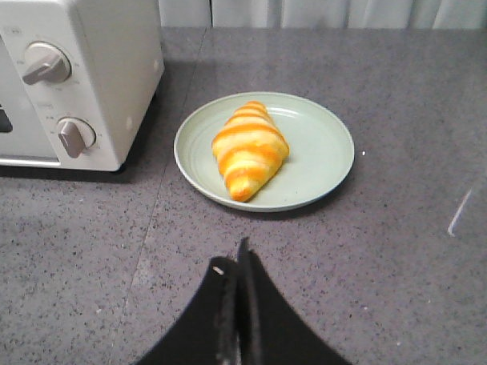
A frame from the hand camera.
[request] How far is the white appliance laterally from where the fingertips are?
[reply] 0.13m to the left
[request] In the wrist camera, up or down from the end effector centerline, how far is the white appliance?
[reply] 0.04m up
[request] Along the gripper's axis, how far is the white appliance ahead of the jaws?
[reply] approx. 0.23m
